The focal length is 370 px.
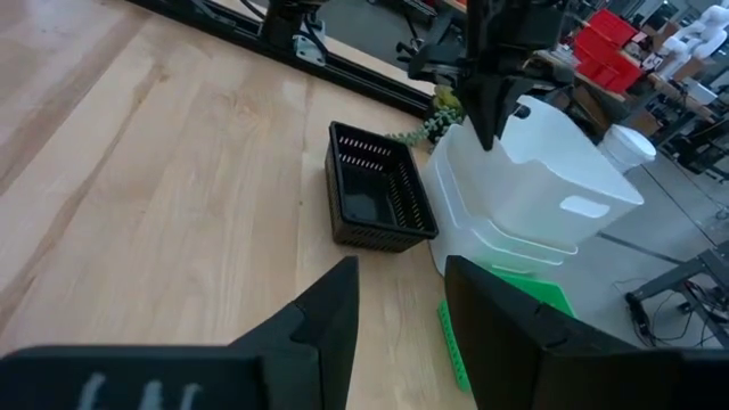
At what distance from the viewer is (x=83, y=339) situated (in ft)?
0.778

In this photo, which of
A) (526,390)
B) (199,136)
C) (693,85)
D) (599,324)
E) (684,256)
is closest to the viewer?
(526,390)

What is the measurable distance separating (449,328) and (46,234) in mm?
347

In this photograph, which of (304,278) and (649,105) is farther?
(649,105)

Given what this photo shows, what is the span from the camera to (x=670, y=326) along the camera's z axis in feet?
7.544

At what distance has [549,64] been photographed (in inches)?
16.18

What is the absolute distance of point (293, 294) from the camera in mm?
328

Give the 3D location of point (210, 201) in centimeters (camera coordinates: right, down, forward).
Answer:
(-14.8, -0.7, 35.2)

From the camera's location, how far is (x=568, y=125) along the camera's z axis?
0.480 metres

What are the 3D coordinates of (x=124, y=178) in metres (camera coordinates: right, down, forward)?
(-0.213, -0.026, 0.326)

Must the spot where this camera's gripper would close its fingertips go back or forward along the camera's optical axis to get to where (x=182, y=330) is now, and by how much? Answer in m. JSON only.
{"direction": "forward", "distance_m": 0.158}

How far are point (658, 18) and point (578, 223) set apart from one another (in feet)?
14.396

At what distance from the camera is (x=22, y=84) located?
1.113 ft

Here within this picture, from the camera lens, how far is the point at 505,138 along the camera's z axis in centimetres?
49.6

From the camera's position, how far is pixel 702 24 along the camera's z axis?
249.0cm

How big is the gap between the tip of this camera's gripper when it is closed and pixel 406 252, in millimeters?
326

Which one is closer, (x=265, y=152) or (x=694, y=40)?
(x=265, y=152)

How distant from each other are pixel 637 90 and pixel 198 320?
138.46 inches

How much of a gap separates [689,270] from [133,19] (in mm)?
2881

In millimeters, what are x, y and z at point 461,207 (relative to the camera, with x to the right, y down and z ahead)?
(107, 0, 412)

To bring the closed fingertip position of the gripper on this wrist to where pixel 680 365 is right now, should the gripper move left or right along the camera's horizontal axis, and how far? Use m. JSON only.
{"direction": "right", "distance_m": 0.020}

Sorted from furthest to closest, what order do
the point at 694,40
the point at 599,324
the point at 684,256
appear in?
the point at 684,256 → the point at 694,40 → the point at 599,324

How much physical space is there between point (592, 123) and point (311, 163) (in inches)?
135.54

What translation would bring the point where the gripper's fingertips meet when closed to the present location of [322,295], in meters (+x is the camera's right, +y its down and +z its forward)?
(-0.019, 0.000, -0.032)

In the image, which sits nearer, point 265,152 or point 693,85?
point 265,152

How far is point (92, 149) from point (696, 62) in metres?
3.663

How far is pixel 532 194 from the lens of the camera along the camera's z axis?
0.348 m
